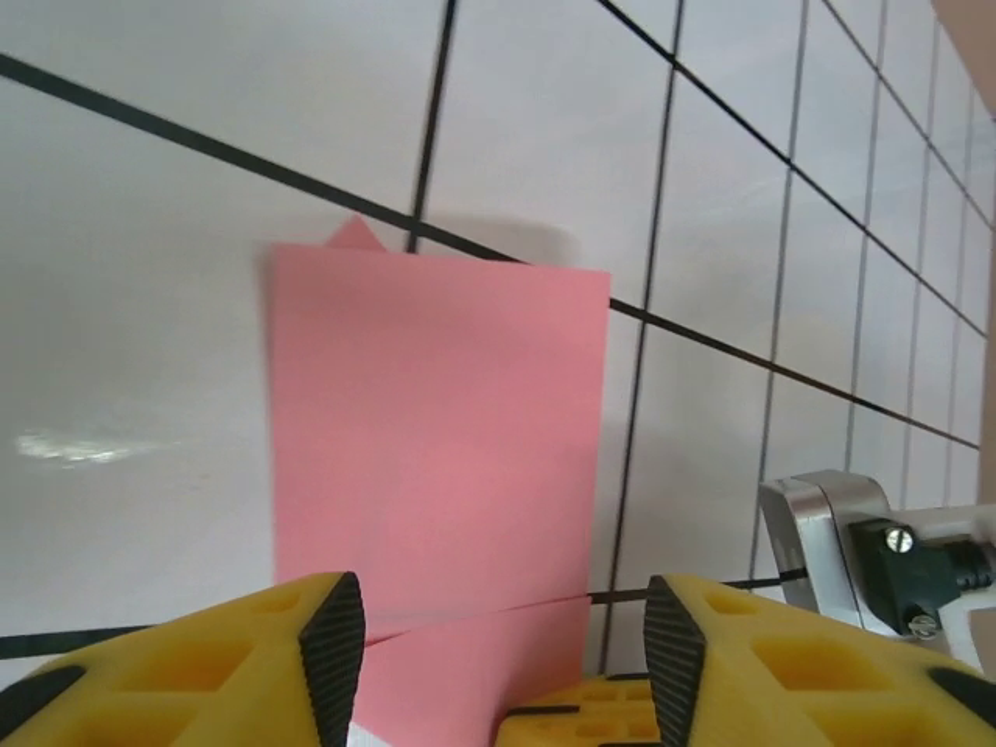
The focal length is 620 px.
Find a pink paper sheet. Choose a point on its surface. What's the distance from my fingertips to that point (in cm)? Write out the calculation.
Where the fingertips would meet: pixel (504, 601), depth ≈ 9.4 cm
Pink paper sheet: pixel (438, 380), depth ≈ 16.6 cm
Forward = object depth - fingertip depth = 16.6 - 9.4 = 7.2 cm
Right of the fingertips ≈ -1.7 cm
Down from the fingertips ≈ -3.3 cm
Straight-line distance = √(forward² + right² + down²) = √(7.2² + (-1.7)² + (-3.3)²) = 8.1 cm
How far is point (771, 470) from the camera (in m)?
0.288
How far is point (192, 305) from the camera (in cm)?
12.6
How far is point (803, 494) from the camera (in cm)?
15.6
